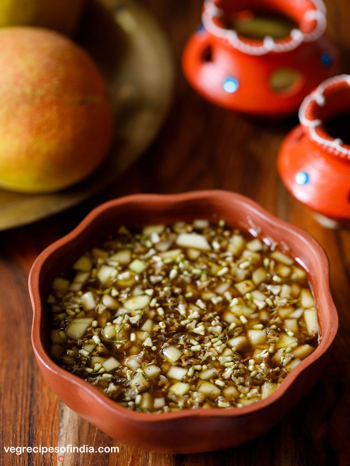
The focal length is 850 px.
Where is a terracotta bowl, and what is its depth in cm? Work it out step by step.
Pixel: (180, 421)
Endpoints: (33, 321), (337, 328)
Span in the image = sqrt((337 - 33)^2 + (328 - 321)^2) = 304 px
Physical span ≈ 12.7 cm
Distance from the camera = focal length * physical span / span in the image = 850 * 12.7 / 304 = 35.5 cm
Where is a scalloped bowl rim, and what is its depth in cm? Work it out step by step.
Pixel: (180, 413)
Endpoints: (33, 313), (334, 306)
Span in the image = sqrt((334 - 33)^2 + (313 - 306)^2) = 301 px
Physical span ≈ 12.6 cm
Distance from the camera = focal length * physical span / span in the image = 850 * 12.6 / 301 = 35.6 cm
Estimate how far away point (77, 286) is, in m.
0.393
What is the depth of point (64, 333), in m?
0.374
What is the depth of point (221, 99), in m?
0.476
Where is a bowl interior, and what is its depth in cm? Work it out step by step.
Pixel: (188, 212)
Endpoints: (52, 245), (321, 247)
Span in the image = sqrt((321 - 52)^2 + (247 - 245)^2) = 269 px
Physical span ≈ 12.8 cm
Distance from the camera = focal length * physical span / span in the image = 850 * 12.8 / 269 = 40.4 cm
